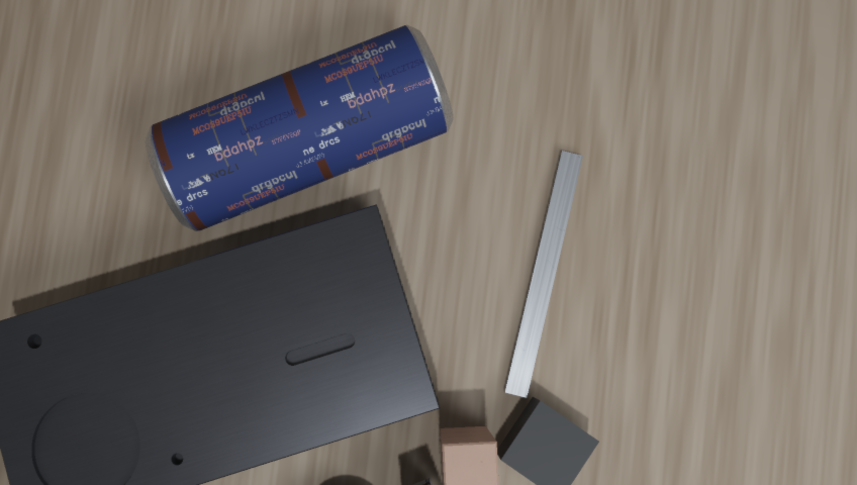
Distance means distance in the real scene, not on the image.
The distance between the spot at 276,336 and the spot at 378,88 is 11.7 cm.
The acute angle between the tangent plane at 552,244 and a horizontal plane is 0 deg.
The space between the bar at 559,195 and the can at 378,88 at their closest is 5.6 cm.
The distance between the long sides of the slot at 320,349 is 0.6 cm.
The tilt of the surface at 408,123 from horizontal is 51 deg.
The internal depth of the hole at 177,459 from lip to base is 0.7 cm.
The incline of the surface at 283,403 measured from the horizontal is 0 deg.
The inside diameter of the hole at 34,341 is 0.6 cm.
